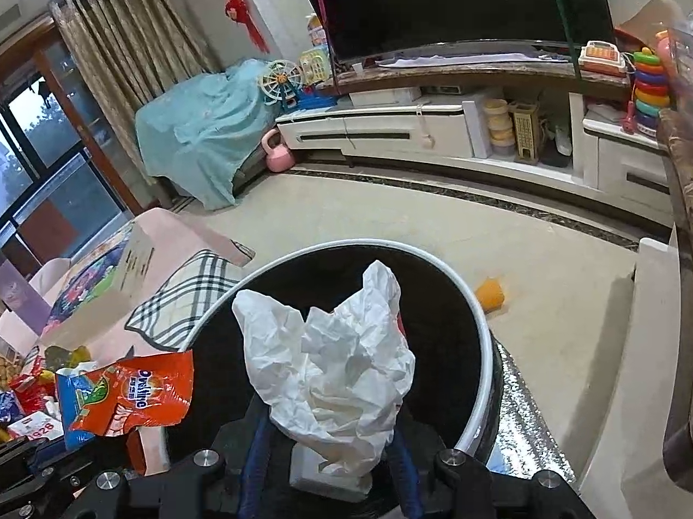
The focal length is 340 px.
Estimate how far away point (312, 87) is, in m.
1.392
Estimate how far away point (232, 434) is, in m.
0.087
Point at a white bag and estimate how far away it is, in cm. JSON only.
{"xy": [332, 377], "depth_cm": 9.6}
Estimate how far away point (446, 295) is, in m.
0.176
